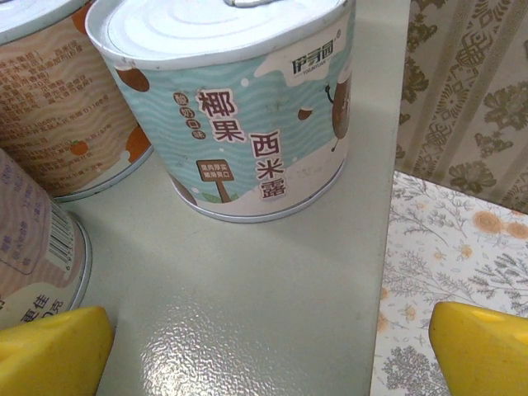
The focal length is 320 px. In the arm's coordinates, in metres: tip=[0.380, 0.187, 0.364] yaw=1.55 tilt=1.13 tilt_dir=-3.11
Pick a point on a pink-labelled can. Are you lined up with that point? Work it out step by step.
Pink-labelled can: pixel (33, 247)
Going straight down, the gripper lands at: (270, 320)
Error right in the image ≈ -0.063 m
Error up in the image ≈ 0.014 m
Image right, in the arm's axes = (cos(yaw), sin(yaw)) = (cos(1.55), sin(1.55)) = (0.021, 1.000)
Image up, in the arm's axes = (-sin(yaw), cos(yaw)) = (-1.000, 0.021)
Move = error right * image right + error up * image up = -0.063 * (0.021, 1.000) + 0.014 * (-1.000, 0.021) = (-0.015, -0.063) m
New position = tip + move = (0.380, 0.187) + (-0.015, -0.063) = (0.365, 0.124) m
Distance to move = sqrt((-0.015)^2 + (-0.063)^2) = 0.065 m
Lined up (within 0.02 m)? 0.065 >= 0.02, so no
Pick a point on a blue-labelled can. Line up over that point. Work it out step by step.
Blue-labelled can: pixel (239, 124)
Going straight down, the gripper lands at: (270, 320)
Error right in the image ≈ -0.003 m
Error up in the image ≈ 0.034 m
Image right, in the arm's axes = (cos(yaw), sin(yaw)) = (cos(1.55), sin(1.55)) = (0.021, 1.000)
Image up, in the arm's axes = (-sin(yaw), cos(yaw)) = (-1.000, 0.021)
Move = error right * image right + error up * image up = -0.003 * (0.021, 1.000) + 0.034 * (-1.000, 0.021) = (-0.034, -0.002) m
New position = tip + move = (0.380, 0.187) + (-0.034, -0.002) = (0.346, 0.185) m
Distance to move = sqrt((-0.034)^2 + (-0.002)^2) = 0.034 m
Lined up before the move (within 0.02 m)? 0.034 >= 0.02, so no
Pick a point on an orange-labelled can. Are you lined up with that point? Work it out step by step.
Orange-labelled can: pixel (58, 107)
Going straight down, the gripper lands at: (270, 320)
Error right in the image ≈ -0.064 m
Error up in the image ≈ 0.057 m
Image right, in the arm's axes = (cos(yaw), sin(yaw)) = (cos(1.55), sin(1.55)) = (0.021, 1.000)
Image up, in the arm's axes = (-sin(yaw), cos(yaw)) = (-1.000, 0.021)
Move = error right * image right + error up * image up = -0.064 * (0.021, 1.000) + 0.057 * (-1.000, 0.021) = (-0.058, -0.063) m
New position = tip + move = (0.380, 0.187) + (-0.058, -0.063) = (0.322, 0.124) m
Distance to move = sqrt((-0.058)^2 + (-0.063)^2) = 0.086 m
Lined up (within 0.02 m)? 0.086 >= 0.02, so no
